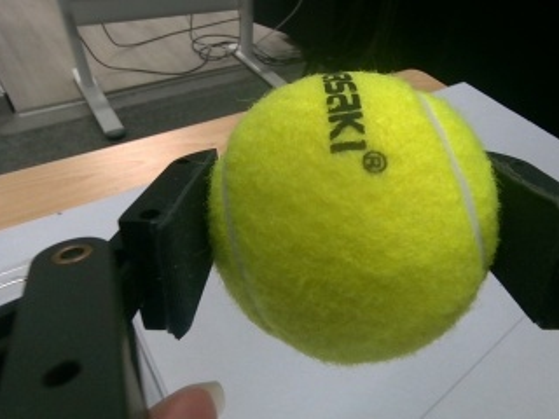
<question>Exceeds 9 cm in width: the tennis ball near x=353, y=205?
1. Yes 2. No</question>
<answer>2.</answer>
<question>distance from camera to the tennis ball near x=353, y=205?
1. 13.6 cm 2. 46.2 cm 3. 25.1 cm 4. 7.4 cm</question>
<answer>4.</answer>
